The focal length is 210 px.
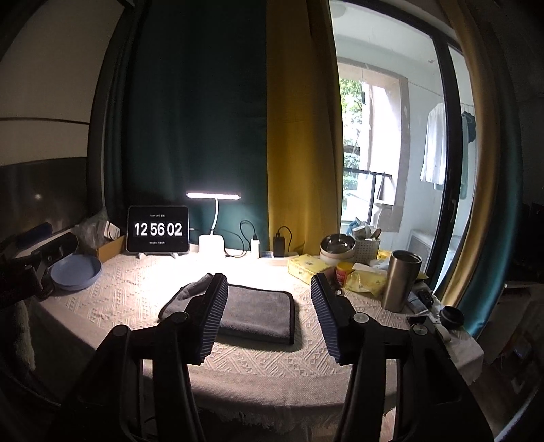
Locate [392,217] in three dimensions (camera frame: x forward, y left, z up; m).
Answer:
(2.213, -1.474, 0.051)

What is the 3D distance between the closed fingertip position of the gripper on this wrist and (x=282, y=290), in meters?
0.46

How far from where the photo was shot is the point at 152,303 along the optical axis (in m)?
0.44

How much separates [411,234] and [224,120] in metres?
2.48

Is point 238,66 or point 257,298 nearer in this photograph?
point 257,298

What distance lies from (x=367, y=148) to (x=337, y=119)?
2018 mm

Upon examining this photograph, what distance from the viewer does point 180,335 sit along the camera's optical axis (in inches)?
2.64

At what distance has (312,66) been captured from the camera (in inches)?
21.59

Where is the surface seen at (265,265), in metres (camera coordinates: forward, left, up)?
(0.722, 0.016, -0.150)

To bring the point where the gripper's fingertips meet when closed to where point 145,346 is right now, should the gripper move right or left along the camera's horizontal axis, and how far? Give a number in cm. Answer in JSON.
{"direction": "left", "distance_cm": 4.9}

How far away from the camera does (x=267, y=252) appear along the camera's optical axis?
2.537 ft

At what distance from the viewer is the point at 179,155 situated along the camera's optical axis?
717mm

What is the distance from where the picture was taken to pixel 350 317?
76 mm

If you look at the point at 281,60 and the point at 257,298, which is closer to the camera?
the point at 257,298

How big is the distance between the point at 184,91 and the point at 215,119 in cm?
18.6

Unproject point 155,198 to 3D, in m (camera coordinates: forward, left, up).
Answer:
(0.748, 0.461, 0.093)

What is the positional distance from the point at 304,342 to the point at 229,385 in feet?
0.59

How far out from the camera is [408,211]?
7.064ft

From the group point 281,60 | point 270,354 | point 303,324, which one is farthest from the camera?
point 281,60

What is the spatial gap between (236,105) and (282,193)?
0.36 m

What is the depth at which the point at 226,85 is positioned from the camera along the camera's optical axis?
0.61 metres

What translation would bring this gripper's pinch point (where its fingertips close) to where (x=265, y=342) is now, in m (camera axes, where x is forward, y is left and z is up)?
(0.245, 0.011, -0.208)

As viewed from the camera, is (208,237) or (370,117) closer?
(208,237)

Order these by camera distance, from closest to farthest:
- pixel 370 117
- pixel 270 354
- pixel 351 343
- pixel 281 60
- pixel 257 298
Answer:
pixel 351 343
pixel 270 354
pixel 257 298
pixel 281 60
pixel 370 117

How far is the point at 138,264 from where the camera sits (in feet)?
2.00

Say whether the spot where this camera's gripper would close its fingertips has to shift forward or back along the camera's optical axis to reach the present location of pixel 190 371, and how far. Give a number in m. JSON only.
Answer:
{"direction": "forward", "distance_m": 0.152}

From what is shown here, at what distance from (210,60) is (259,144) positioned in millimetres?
395
